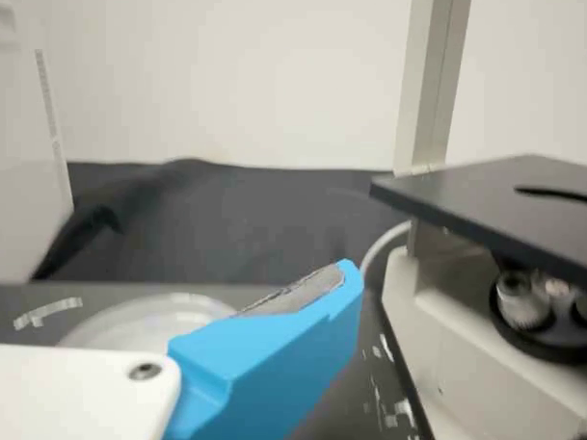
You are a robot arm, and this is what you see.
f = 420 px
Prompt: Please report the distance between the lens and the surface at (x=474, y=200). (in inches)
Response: 10.4

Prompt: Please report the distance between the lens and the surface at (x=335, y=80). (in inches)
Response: 38.9

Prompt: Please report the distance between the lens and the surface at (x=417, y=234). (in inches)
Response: 13.2

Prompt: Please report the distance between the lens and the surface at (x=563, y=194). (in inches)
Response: 11.6

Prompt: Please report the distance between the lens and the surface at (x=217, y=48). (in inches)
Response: 39.1

